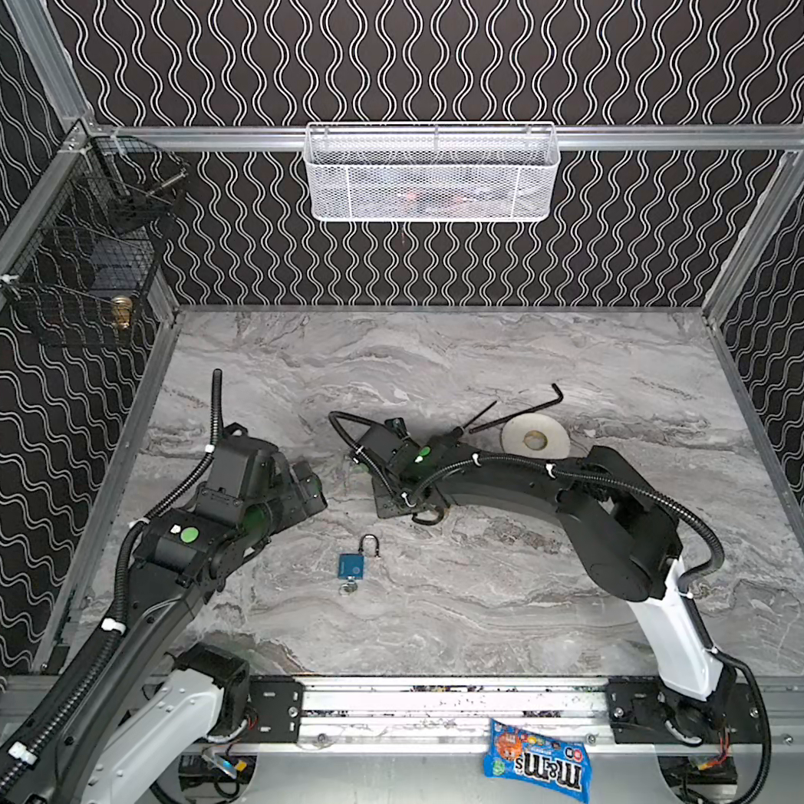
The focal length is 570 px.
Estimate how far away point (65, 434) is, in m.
0.907
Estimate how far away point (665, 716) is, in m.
0.748
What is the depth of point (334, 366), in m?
1.130
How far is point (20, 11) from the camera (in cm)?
78.5
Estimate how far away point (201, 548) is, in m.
0.526
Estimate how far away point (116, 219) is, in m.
0.937
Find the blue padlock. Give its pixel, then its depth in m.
(350, 566), 0.871 m
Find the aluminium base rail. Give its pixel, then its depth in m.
(350, 713), 0.769 m
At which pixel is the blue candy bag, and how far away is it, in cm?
(508, 747), 72.0 cm
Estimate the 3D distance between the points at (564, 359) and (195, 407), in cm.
72.0
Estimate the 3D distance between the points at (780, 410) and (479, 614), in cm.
66.9
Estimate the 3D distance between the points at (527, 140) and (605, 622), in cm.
75.1
